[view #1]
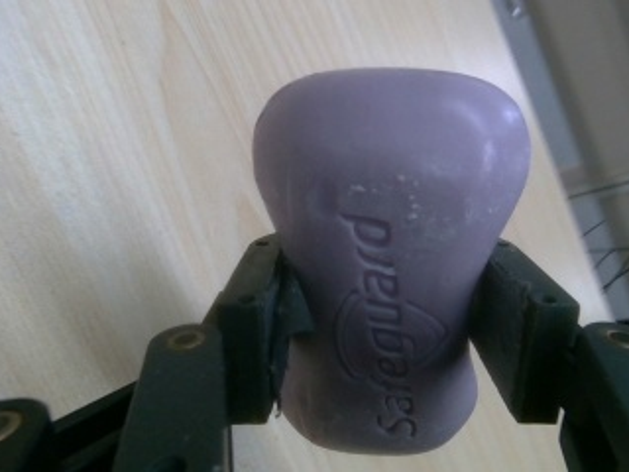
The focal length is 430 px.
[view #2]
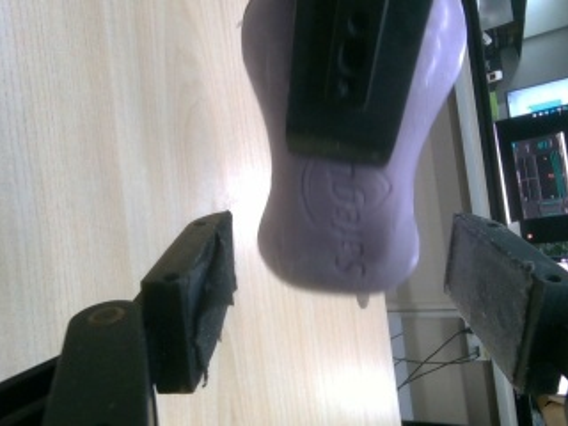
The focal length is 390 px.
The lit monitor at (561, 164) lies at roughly 217 centimetres from the camera.
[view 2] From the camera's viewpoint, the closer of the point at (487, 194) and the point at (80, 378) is the point at (80, 378).
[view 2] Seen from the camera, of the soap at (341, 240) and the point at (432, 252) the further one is the point at (432, 252).
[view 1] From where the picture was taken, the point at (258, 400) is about 7 centimetres away.
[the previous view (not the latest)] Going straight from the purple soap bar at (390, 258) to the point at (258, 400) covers 3 centimetres.
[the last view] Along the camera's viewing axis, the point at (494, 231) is 8 centimetres out.
